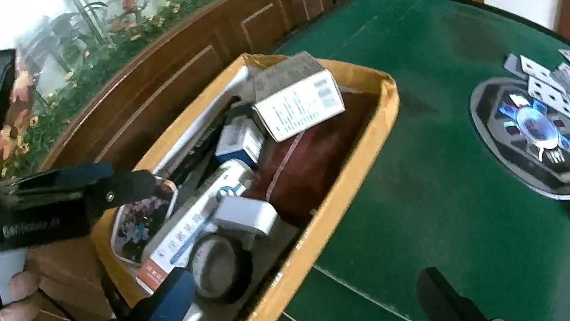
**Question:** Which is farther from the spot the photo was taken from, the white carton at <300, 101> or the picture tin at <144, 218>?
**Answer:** That would be the picture tin.

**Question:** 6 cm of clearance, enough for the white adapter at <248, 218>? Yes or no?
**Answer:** Yes.

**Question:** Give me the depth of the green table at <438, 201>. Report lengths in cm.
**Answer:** Depth: 22 cm.

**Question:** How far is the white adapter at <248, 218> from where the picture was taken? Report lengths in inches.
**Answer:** Estimated at 8 in.

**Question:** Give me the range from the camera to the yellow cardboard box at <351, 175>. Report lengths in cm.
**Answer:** Somewhere near 22 cm.

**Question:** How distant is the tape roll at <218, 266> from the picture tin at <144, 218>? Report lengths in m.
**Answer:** Straight line: 0.11 m.

